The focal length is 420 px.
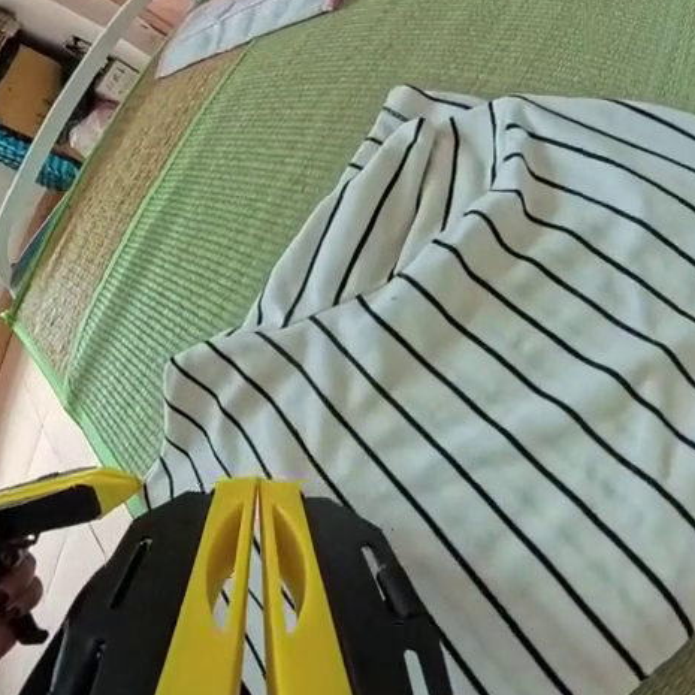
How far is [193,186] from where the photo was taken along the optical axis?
1.642ft

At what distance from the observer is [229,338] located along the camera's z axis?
12.46 inches

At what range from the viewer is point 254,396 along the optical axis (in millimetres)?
289

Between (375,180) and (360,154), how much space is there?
5.0 cm

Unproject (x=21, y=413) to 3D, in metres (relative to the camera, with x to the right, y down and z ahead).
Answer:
(-2.191, 0.298, 2.260)

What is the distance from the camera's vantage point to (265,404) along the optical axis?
0.284 meters

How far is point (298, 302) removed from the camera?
304 millimetres

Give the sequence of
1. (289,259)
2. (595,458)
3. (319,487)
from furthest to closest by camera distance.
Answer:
1. (289,259)
2. (319,487)
3. (595,458)

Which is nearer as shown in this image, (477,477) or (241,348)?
(477,477)

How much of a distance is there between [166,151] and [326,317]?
478 mm

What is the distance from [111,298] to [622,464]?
1.865 ft

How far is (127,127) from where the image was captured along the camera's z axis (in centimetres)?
70.7

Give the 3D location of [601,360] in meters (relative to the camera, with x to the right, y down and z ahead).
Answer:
(0.140, -0.002, 0.217)

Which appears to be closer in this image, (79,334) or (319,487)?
(319,487)

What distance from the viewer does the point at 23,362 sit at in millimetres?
2418

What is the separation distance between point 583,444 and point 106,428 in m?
0.460

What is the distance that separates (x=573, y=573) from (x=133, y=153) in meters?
0.803

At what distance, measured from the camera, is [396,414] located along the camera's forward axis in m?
0.256

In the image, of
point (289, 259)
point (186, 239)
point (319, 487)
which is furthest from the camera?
point (186, 239)

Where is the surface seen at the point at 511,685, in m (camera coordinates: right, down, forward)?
(0.088, 0.147, 0.148)

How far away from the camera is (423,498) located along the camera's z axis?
8.72 inches

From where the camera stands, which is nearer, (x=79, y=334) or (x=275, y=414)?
(x=275, y=414)

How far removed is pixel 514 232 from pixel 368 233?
0.096 metres
